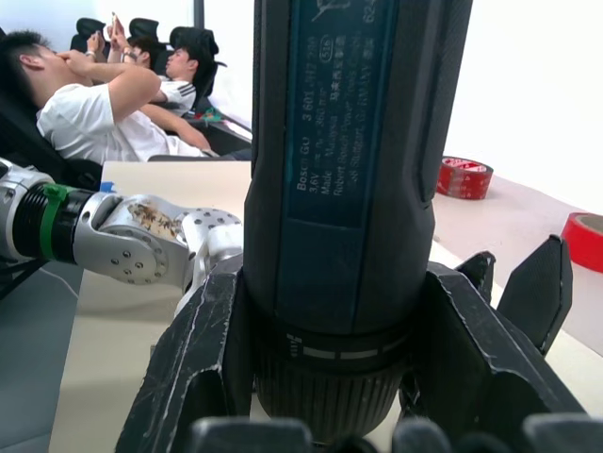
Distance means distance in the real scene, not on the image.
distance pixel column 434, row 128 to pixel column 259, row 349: 0.06 meters.
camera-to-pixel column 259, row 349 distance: 0.08 meters.
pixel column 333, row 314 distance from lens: 0.07 meters.
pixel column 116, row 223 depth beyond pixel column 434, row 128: 0.19 meters.
